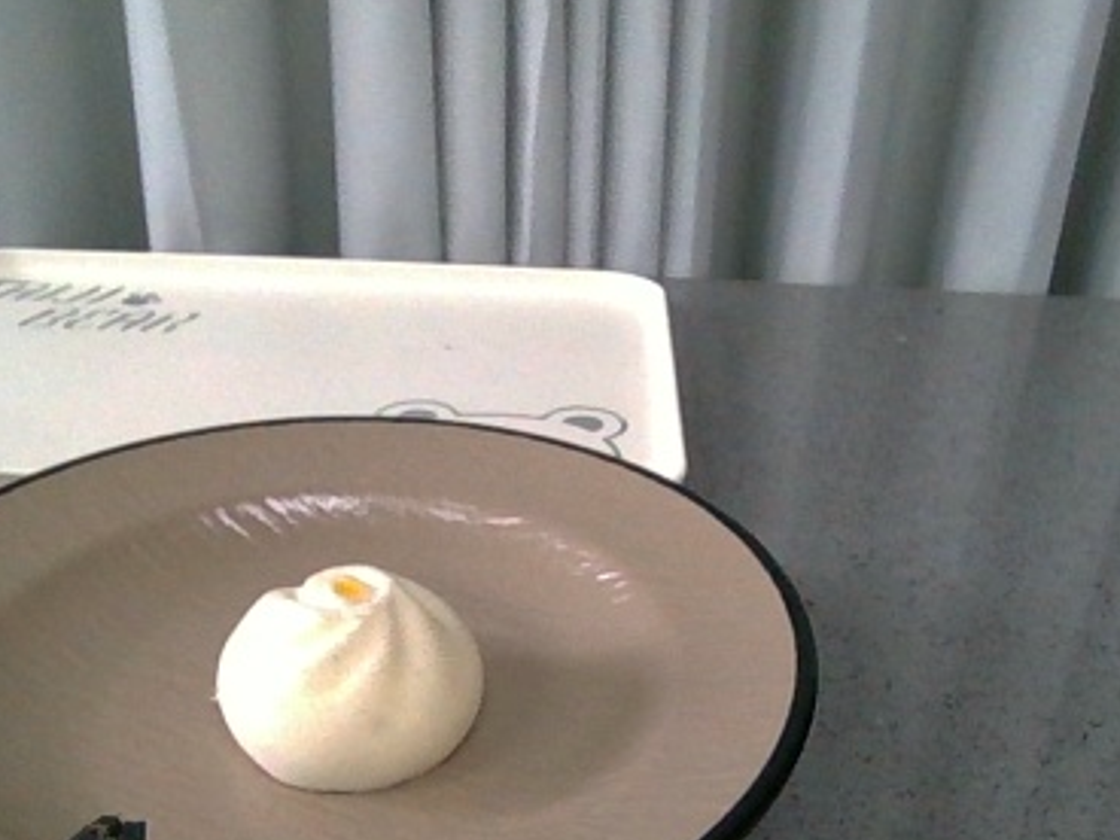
Input: Which of these two is further from the camera: the cream tray, the cream-white bun?
Output: the cream tray
Input: The black-rimmed plate is how far from the camera?
Output: 287 mm
Input: The cream-white bun width?
Output: 58 mm
